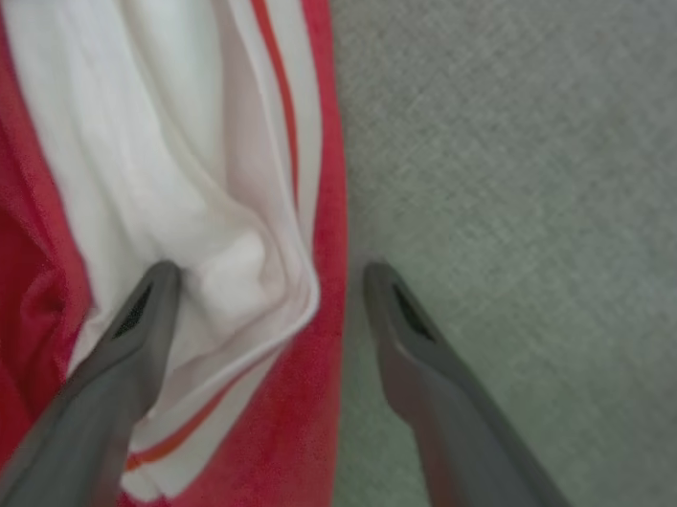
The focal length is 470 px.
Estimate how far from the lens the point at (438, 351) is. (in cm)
approximately 8.5 centimeters
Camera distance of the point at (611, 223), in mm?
approximately 110 millimeters
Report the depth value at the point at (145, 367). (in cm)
approximately 7.9 centimeters
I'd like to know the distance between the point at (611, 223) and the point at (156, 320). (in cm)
approximately 9.8 centimeters
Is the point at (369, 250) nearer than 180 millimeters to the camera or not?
yep
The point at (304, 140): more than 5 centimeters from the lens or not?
yep
